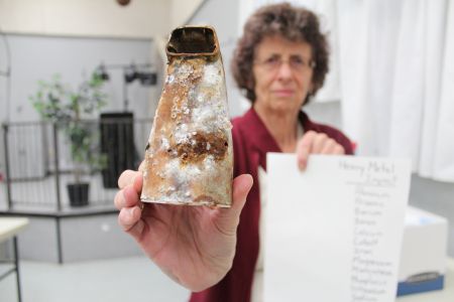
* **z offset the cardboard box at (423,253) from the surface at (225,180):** 0.58 meters
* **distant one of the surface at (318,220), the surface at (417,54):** The surface at (417,54)
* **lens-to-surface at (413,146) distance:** 2.17 meters
